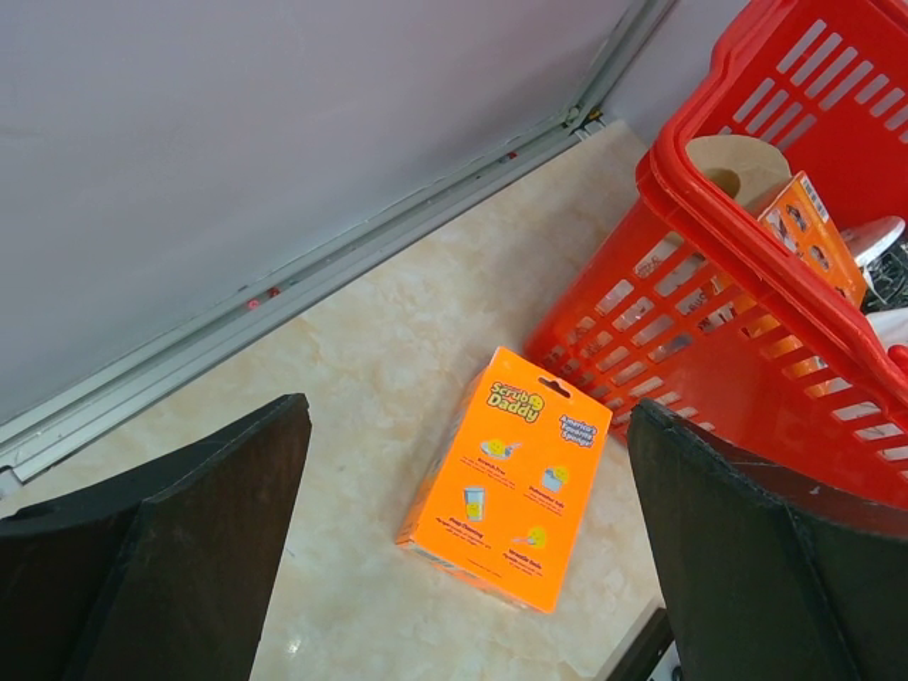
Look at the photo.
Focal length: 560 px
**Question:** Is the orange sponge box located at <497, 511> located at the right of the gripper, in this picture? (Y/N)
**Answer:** Y

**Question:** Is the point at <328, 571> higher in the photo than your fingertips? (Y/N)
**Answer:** N

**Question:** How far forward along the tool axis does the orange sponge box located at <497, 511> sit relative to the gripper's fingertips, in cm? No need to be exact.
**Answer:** 6 centimetres

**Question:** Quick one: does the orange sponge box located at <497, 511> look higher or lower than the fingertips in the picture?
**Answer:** lower

